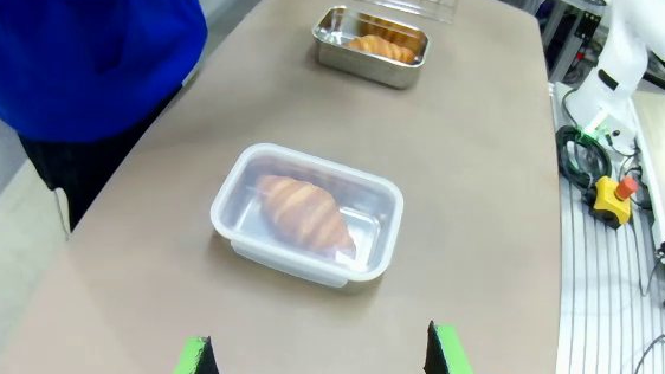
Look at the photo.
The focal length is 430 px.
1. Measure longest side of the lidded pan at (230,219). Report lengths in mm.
196
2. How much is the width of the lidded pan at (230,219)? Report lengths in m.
0.133
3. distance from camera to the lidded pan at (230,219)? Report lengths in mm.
477
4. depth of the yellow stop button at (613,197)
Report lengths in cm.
70.7
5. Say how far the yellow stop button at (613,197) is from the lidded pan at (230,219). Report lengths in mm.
730
